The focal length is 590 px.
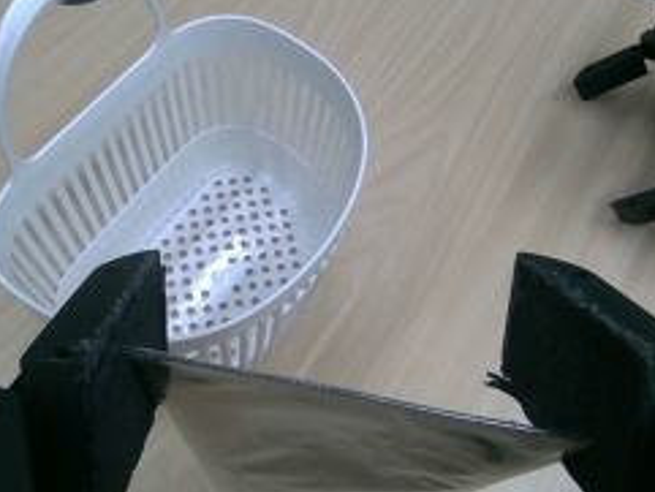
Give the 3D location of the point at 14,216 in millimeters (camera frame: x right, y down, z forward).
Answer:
(-121, -12, 219)

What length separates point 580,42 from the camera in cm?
43.3

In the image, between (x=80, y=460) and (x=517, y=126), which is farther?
(x=517, y=126)

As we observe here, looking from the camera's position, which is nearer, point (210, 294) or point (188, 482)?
point (188, 482)

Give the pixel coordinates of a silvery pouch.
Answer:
(322, 458)

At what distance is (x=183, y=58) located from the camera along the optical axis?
0.269 meters

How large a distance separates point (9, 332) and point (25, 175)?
0.359 ft

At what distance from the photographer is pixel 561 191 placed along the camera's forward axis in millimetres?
368

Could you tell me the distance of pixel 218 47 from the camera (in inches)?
10.84

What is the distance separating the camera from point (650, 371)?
7.0cm

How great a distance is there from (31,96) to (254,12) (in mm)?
161

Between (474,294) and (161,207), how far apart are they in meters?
0.177

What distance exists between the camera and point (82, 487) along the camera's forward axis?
2.73 inches

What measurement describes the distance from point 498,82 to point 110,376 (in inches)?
15.07

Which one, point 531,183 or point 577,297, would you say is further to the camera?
point 531,183

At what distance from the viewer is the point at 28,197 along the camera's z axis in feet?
0.735

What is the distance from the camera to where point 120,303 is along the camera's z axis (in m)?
0.081

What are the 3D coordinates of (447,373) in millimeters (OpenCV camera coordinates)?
(60, 65, 305)
